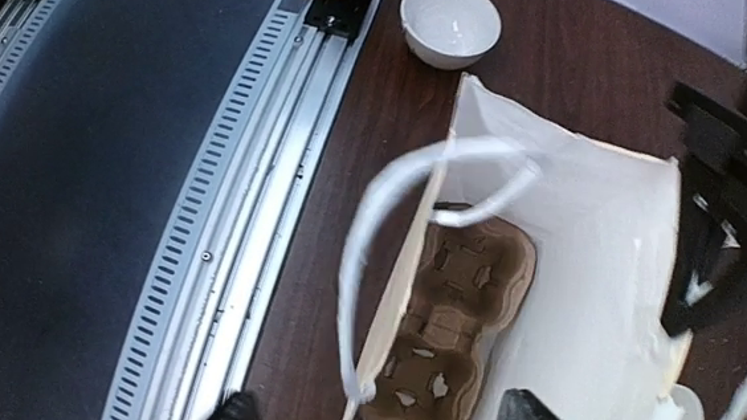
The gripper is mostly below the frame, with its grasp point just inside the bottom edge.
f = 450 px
the bag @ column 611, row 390 distance from fingertips	17.3 centimeters
